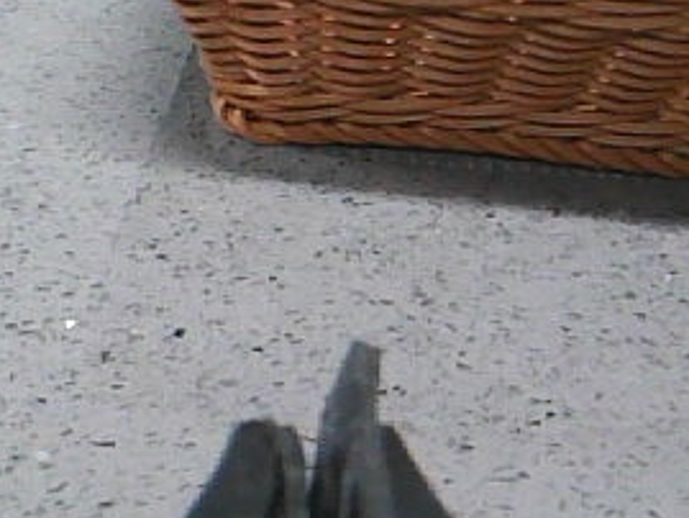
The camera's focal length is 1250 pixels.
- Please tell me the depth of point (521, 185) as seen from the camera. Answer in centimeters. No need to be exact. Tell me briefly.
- Point (521, 185) sits 31 centimeters from the camera.
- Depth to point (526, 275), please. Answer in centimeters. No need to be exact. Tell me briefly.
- The camera is separated from point (526, 275) by 27 centimeters.
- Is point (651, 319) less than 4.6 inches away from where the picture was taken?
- No.
